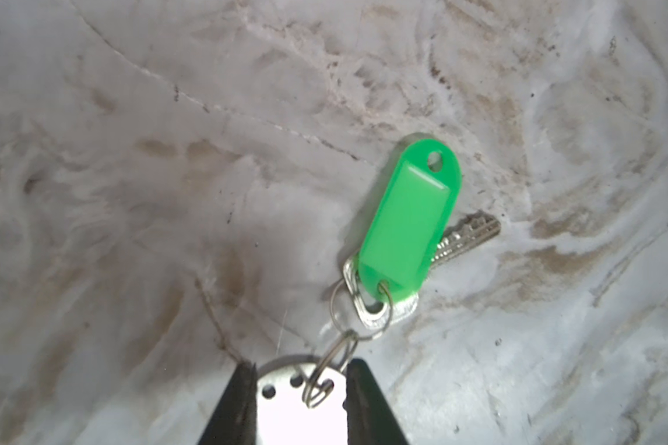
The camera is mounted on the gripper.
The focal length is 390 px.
What would it take, sideways and vertically, for the arm to point at the green key at x=407, y=219, in millimetres? Leave out the unit. Count right and down as positive. -> [34, -21]
I need to line up with the plate at x=301, y=437. How far sideways, in millimetres? Leave out the unit. Use signs: + is right. -> 2
vertical offset of the plate at x=301, y=437 from the tool axis in the gripper's own frame, in millimetres? Leave out the unit. Count down as positive. -> 35
How far does the arm still need to advance before the fingertips are even with the plate at x=301, y=437, in millimetres? Leave out the unit. -> 10
